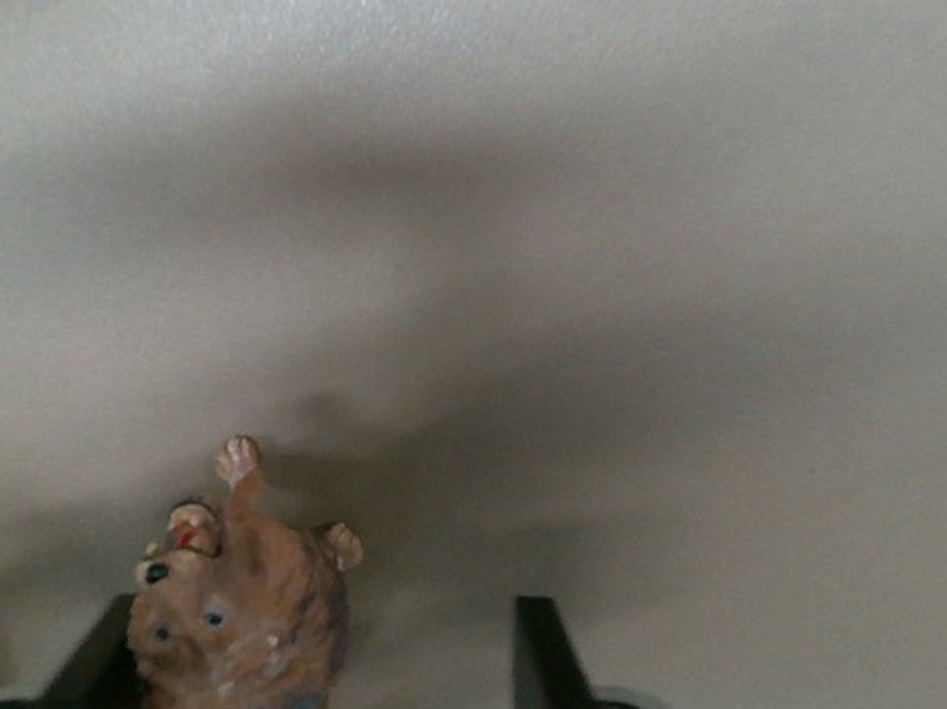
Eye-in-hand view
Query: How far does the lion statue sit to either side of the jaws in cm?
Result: Left by 1.1 cm
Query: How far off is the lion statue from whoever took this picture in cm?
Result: ~12.5 cm
